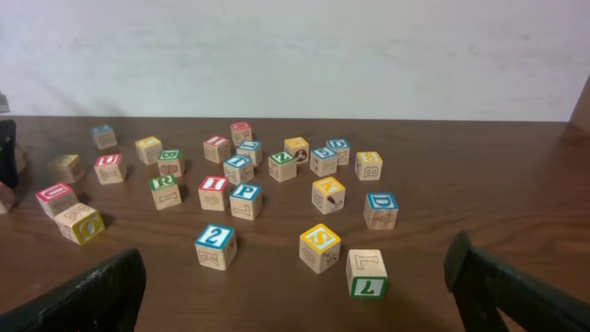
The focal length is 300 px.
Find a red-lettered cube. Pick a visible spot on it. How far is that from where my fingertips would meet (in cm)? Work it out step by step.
Where the fingertips would meet: pixel (291, 274), depth ~ 9.5 cm
Red-lettered cube: pixel (214, 189), depth ~ 35.2 cm
Forward = object depth - fingertip depth = 35.2 - 9.5 = 25.7 cm
Right of the fingertips ~ -9.1 cm
Down from the fingertips ~ -0.6 cm
Distance = sqrt(forward**2 + right**2 + down**2) = sqrt(25.7**2 + (-9.1)**2 + (-0.6)**2) = 27.3 cm
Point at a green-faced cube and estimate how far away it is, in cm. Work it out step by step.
Position in the image: (365, 266)
Edges: (365, 297), (367, 249)
Size in pixels = sqrt((367 - 365)**2 + (297 - 249)**2) = 48 px
Actual size ~ 4.1 cm
Distance from the camera = focal length * actual size / size in pixels = 300 * 4.1 / 48 = 25.6 cm
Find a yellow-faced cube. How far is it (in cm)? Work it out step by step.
Position in the image: (328, 190)
Edges: (328, 177), (328, 212)
Size in pixels = 212 - 177 = 35 px
Actual size ~ 4.2 cm
Distance from the camera = focal length * actual size / size in pixels = 300 * 4.2 / 35 = 36.0 cm
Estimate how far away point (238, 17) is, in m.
0.518
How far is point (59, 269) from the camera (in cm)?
29.5
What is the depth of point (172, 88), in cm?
58.9
